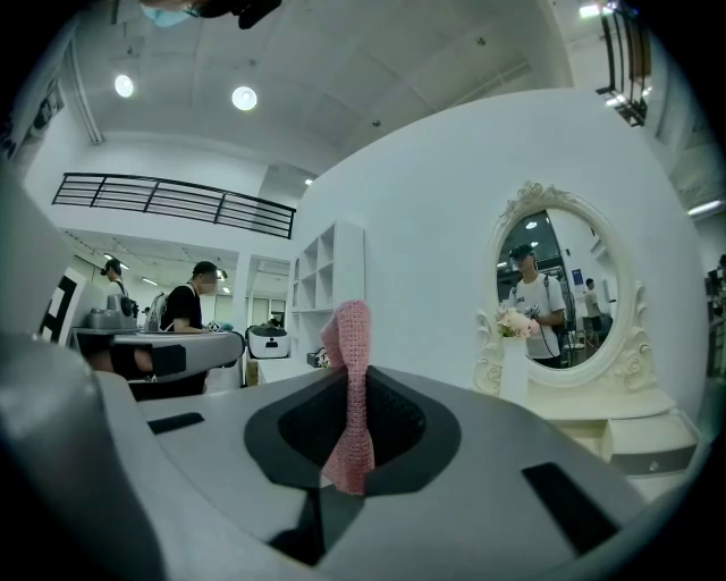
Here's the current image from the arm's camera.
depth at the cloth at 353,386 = 0.3 ft
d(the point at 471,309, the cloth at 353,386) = 2.3 ft
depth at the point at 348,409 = 0.3 ft
